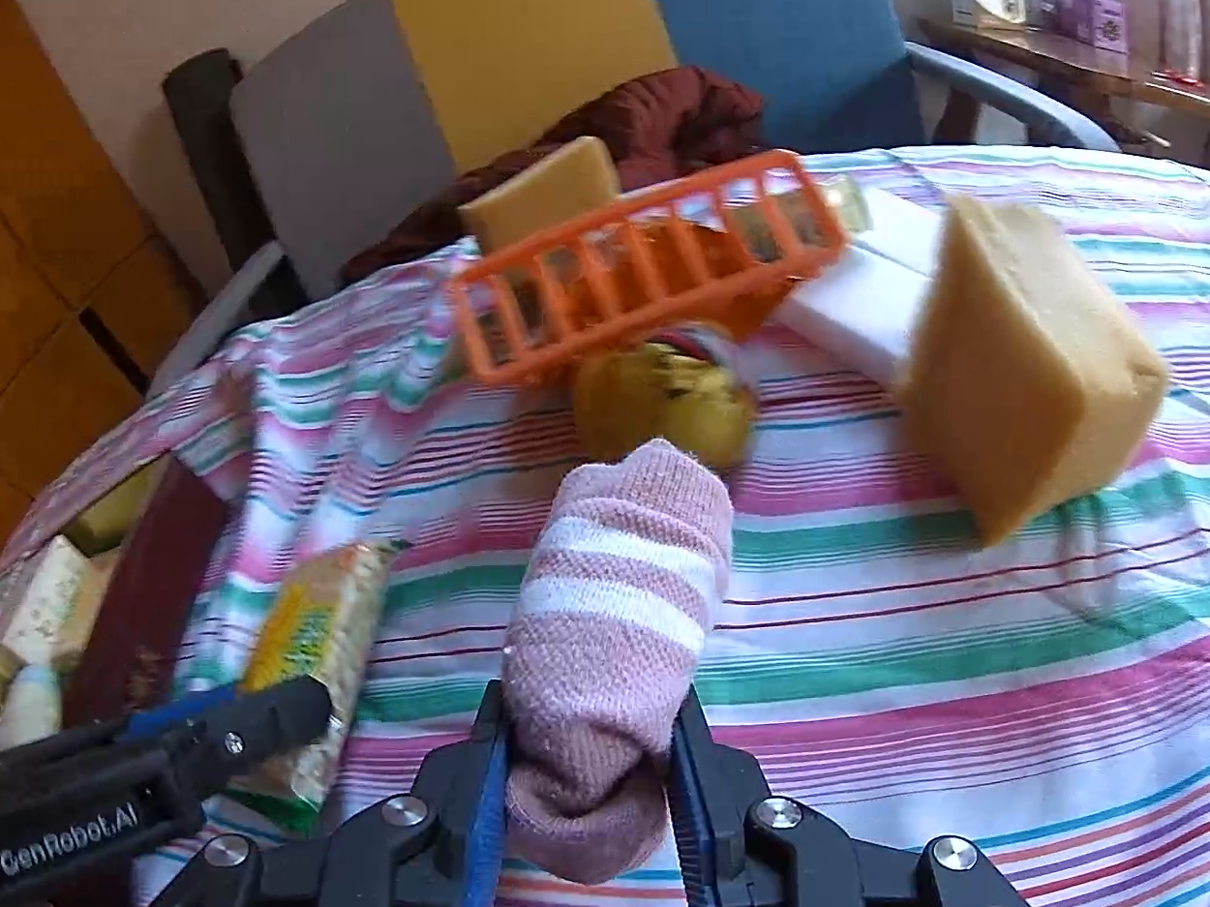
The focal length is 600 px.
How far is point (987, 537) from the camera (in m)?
0.152
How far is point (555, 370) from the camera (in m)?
0.208
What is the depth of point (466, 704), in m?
0.174
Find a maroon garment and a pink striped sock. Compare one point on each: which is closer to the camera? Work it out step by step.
Maroon garment: at (678, 121), depth: about 57.4 cm
Pink striped sock: at (629, 562), depth: about 11.0 cm
Comparison: 11.0 < 57.4
Closer to the camera: pink striped sock
